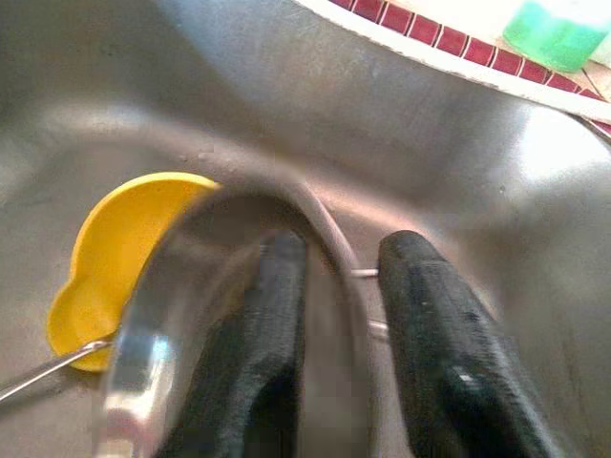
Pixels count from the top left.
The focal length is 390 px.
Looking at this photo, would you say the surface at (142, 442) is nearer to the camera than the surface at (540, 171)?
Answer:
Yes
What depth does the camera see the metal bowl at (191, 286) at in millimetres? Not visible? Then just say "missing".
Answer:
182
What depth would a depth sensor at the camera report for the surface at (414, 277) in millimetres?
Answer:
74
